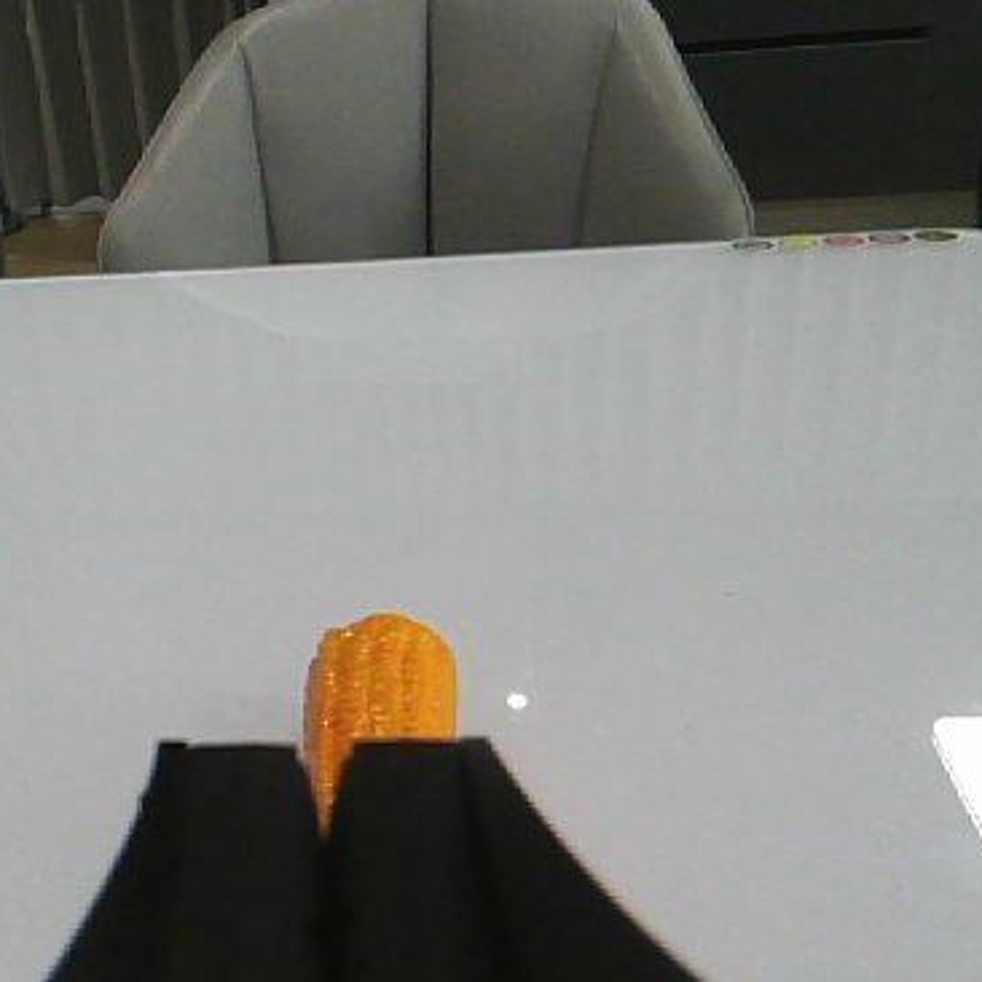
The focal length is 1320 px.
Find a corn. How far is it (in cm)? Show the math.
Position in the image: (385, 685)
Endpoints: (304, 721), (457, 721)
Apparent size = 457 - 304 = 153 px
Actual size: about 4.4 cm
Distance = focal length * actual size / apparent size = 1320 * 4.4 / 153 = 38.0 cm
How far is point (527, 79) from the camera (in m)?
0.997
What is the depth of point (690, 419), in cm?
63.5
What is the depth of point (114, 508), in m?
0.597
